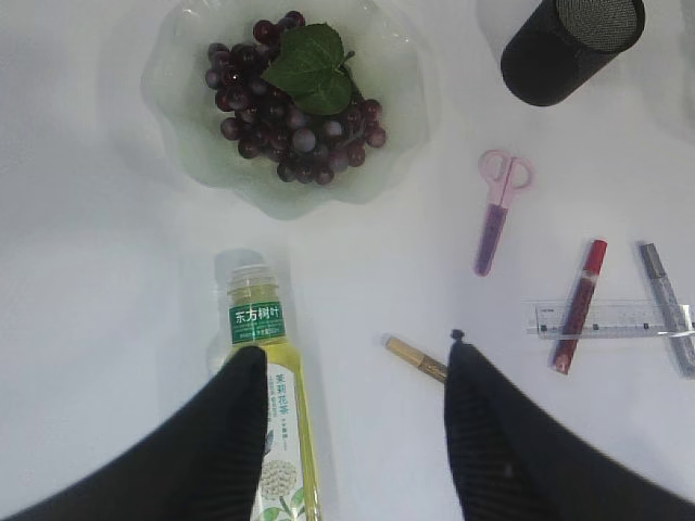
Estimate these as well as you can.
Q1. If the arm picks up the bottle @ <288, 491> and sets it down on the gold glue pen @ <432, 368>, is its sideways motion in the image leftward?
A1. no

Q2. If this photo were flipped top-to-bottom, would the pink scissors @ <507, 174> be to the right or left of the bottle @ <288, 491>?
A2. right

Q3. To push the gold glue pen @ <432, 368> toward the gripper, which side of it should your hand go on, left or right, as seen from the camera?
A3. right

Q4. Scanning this photo from bottom to top, which do you reach first, the gold glue pen @ <432, 368> or the bottle @ <288, 491>?
A4. the bottle

